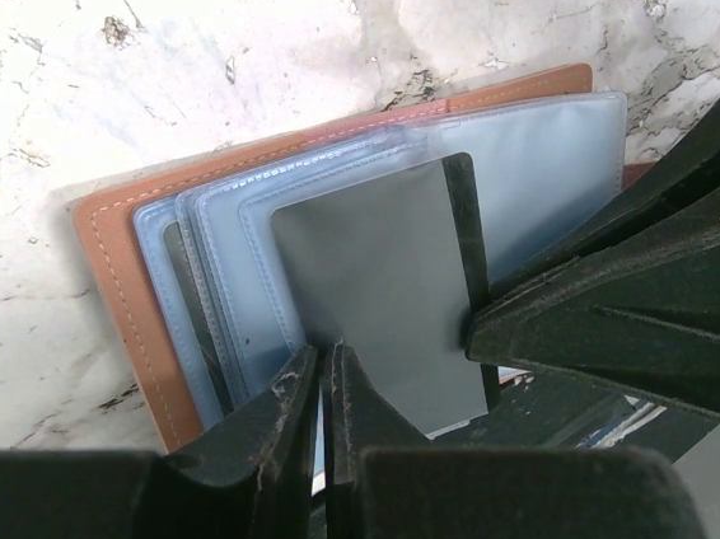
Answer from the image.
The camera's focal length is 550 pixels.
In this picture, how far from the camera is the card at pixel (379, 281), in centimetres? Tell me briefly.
About 14.9 cm from the camera.

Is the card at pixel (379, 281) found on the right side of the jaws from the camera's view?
Yes

